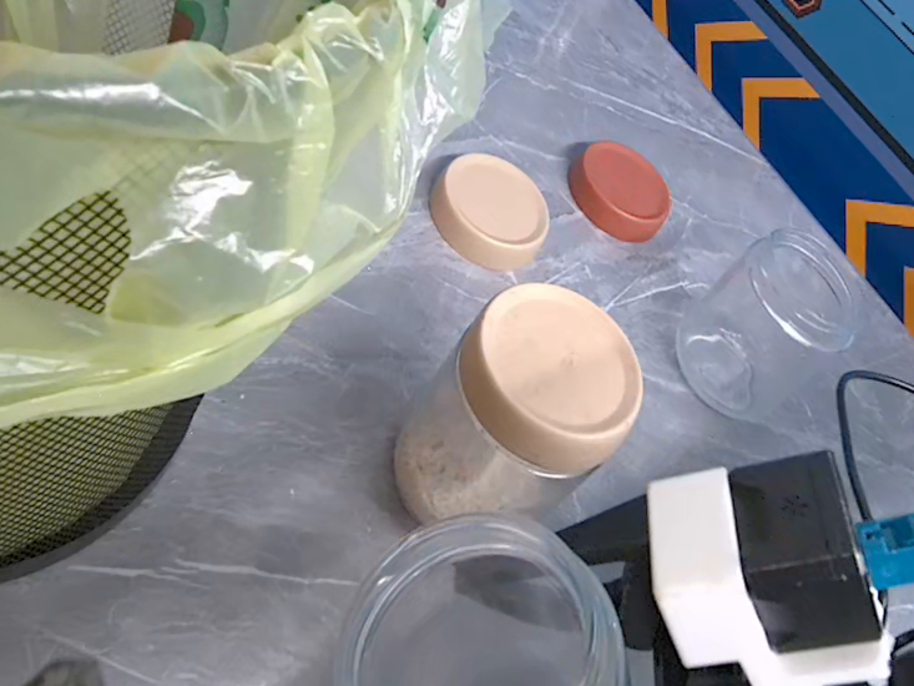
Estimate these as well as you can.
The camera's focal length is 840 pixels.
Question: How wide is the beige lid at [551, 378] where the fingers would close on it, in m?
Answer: 0.078 m.

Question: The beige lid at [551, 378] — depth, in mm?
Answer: 359 mm.

